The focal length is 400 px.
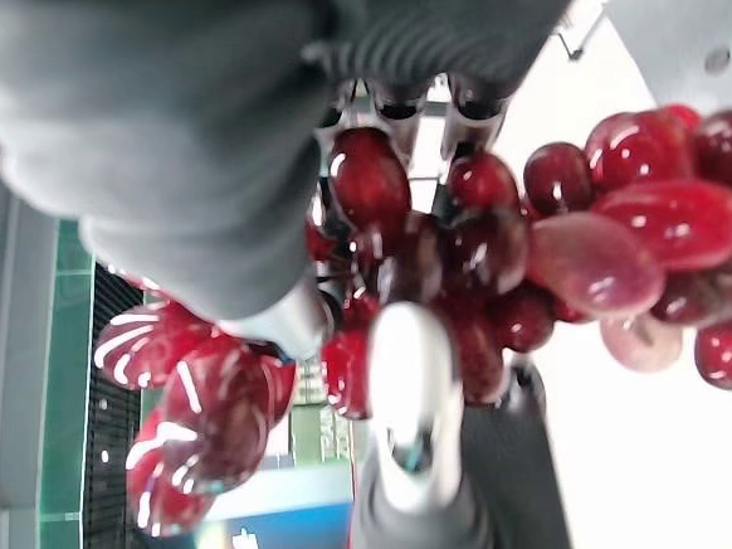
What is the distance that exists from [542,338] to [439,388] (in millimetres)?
58

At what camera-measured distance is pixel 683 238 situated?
108 millimetres

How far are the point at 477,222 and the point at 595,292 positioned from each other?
3.7 cm

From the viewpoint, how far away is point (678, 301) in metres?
0.128

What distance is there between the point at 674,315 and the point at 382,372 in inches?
3.97

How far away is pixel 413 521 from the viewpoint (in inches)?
4.70

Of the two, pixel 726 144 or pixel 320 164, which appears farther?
pixel 726 144

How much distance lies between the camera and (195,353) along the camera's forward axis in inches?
4.04

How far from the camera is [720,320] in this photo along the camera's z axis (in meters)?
0.135

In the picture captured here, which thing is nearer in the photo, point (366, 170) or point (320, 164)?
point (320, 164)

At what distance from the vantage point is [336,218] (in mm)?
137

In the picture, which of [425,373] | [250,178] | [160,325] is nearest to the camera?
[250,178]

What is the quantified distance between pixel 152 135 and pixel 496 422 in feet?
0.560

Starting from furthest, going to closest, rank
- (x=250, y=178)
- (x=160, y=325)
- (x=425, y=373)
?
1. (x=160, y=325)
2. (x=425, y=373)
3. (x=250, y=178)

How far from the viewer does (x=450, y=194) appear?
0.424ft

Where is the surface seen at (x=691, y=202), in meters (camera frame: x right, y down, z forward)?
(0.082, -0.018, 0.108)

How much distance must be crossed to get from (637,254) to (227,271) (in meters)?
0.104

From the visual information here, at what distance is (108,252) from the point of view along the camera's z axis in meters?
0.063

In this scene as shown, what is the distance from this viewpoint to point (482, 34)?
6.6cm

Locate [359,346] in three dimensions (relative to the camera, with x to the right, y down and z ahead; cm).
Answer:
(-0.2, 2.4, 13.1)

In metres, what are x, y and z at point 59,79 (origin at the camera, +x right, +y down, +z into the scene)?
(-0.032, -0.020, 0.040)

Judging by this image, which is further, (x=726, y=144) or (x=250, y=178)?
(x=726, y=144)

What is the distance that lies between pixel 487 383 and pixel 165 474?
0.314 ft
